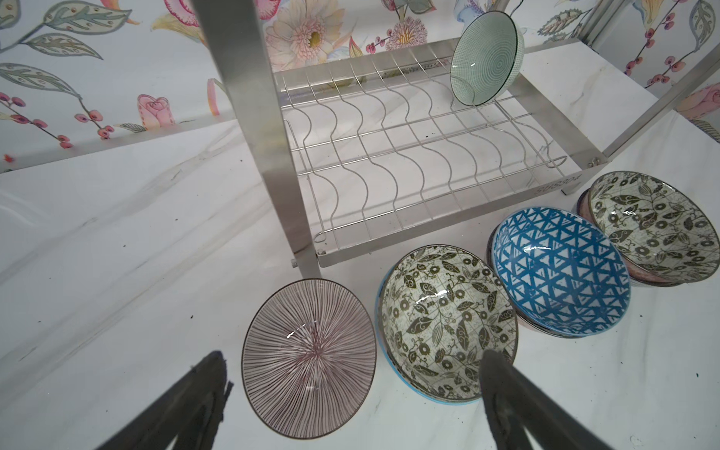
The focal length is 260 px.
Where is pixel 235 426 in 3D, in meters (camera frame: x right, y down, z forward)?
(-0.116, 0.174, 0.240)

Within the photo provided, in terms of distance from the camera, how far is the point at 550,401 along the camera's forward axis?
7.1 cm

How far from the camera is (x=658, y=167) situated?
410 mm

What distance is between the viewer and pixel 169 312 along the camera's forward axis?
0.281 m

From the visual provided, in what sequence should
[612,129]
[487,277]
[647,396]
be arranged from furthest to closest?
[612,129] → [647,396] → [487,277]

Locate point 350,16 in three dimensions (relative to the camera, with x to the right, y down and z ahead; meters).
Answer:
(-0.017, -0.320, 0.416)

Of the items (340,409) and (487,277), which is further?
(487,277)

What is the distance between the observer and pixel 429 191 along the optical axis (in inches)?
14.33

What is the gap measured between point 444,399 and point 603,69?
26.58 inches

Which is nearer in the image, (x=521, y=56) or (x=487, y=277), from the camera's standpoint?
(x=487, y=277)

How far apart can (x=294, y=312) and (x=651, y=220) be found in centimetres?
41.2

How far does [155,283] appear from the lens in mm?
294

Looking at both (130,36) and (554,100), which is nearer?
(130,36)

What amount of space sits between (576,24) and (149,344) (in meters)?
0.959

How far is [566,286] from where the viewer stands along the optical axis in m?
0.281

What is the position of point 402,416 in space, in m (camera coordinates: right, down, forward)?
(0.040, 0.169, 0.249)

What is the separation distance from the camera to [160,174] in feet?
1.191

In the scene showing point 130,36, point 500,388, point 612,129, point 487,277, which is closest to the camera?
point 500,388

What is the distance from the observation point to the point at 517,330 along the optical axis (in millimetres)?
223

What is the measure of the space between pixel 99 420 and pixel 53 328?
11.2 cm

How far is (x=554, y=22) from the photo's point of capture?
57.4cm

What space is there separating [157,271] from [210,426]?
11.37 inches

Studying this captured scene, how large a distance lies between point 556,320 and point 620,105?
0.455m
